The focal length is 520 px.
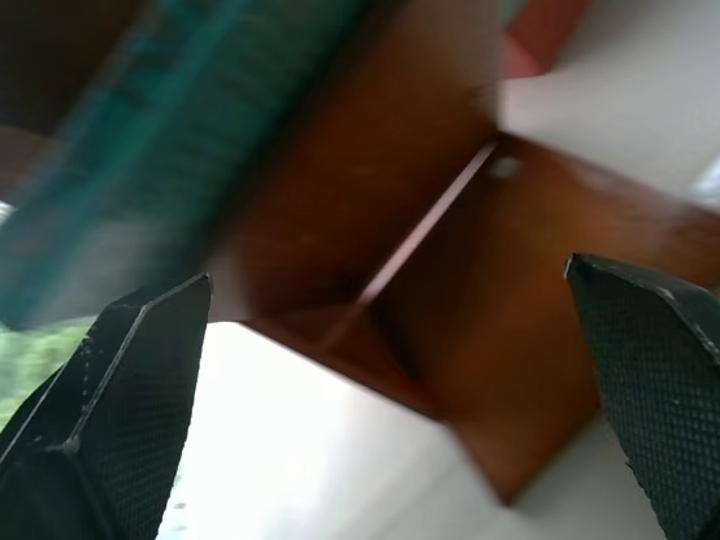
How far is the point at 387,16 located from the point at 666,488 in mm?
136

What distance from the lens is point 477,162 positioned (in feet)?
1.190

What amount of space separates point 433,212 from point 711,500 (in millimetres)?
317

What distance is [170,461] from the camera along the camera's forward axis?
0.078 meters

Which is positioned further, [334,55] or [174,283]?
[334,55]

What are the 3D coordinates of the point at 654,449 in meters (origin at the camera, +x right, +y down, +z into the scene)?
(0.043, 0.027, 0.077)

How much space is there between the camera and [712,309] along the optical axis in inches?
2.81

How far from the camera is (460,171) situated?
358 millimetres

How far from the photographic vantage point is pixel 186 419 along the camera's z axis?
3.34 inches

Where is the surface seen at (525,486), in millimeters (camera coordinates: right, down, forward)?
(75, 98, 236)

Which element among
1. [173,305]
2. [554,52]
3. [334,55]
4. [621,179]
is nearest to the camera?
[173,305]

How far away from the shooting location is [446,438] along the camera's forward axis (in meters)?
0.283

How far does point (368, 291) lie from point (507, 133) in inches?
5.95

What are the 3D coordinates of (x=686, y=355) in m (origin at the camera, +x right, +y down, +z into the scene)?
(0.043, 0.011, 0.069)

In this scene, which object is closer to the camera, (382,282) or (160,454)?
(160,454)

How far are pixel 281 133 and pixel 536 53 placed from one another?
0.279 meters

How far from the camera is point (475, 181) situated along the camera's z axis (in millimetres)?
363

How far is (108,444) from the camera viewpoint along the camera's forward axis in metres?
0.062

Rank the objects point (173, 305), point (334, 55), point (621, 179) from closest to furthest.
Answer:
point (173, 305) < point (334, 55) < point (621, 179)

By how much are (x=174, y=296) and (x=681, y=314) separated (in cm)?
7.4

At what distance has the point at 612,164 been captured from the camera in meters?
0.284

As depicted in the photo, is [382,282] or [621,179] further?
[382,282]

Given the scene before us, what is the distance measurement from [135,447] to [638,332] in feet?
0.245
